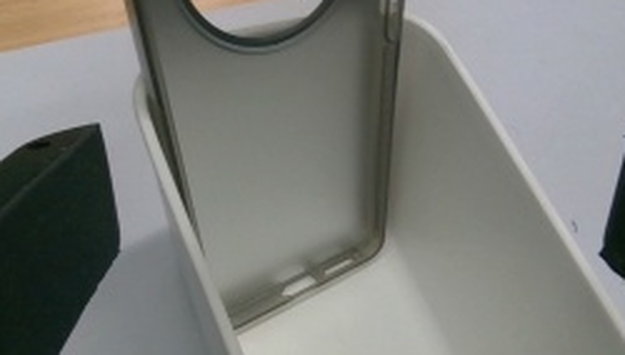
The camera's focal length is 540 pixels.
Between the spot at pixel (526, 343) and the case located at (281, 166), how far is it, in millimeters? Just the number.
99
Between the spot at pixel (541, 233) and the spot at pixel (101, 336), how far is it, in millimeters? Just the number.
158
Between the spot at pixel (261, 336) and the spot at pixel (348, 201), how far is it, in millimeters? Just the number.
62
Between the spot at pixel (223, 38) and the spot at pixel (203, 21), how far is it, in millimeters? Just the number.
7
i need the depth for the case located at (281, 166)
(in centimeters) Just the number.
18.5
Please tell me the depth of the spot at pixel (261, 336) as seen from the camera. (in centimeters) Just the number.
20.9
